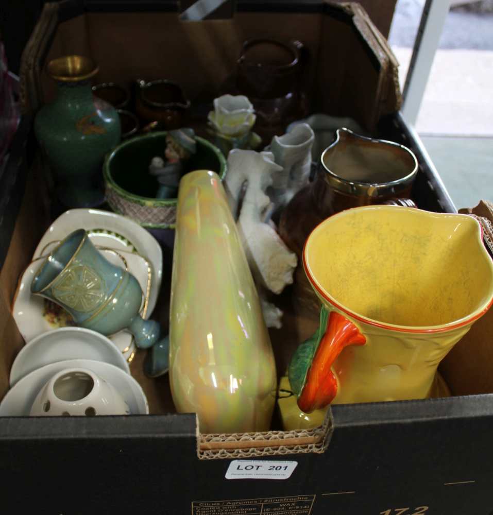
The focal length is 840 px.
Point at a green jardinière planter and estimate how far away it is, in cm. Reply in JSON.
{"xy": [144, 185], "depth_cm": 90.4}
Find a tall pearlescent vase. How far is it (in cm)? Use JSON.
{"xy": [217, 318], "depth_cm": 66.1}
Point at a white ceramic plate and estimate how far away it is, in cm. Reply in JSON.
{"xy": [37, 304], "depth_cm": 75.3}
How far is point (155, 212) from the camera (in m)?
0.80
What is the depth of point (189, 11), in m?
1.00
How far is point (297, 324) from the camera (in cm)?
80.4
